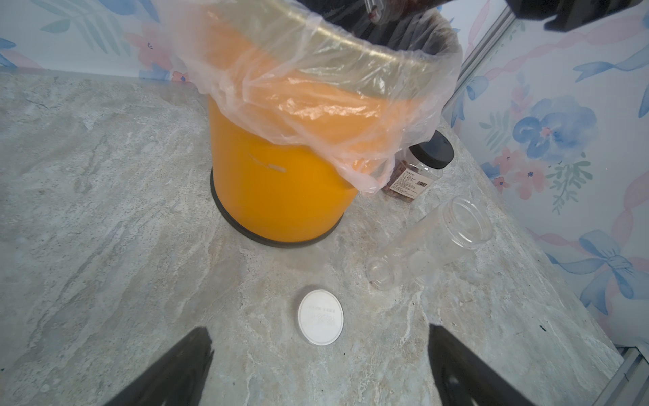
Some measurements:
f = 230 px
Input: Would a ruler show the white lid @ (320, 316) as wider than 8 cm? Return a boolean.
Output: False
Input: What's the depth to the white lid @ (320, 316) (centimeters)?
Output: 29.2 cm.
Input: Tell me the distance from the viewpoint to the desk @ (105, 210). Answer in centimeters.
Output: 28.7 cm.
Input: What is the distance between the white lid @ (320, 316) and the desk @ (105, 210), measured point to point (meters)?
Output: 0.301 m.
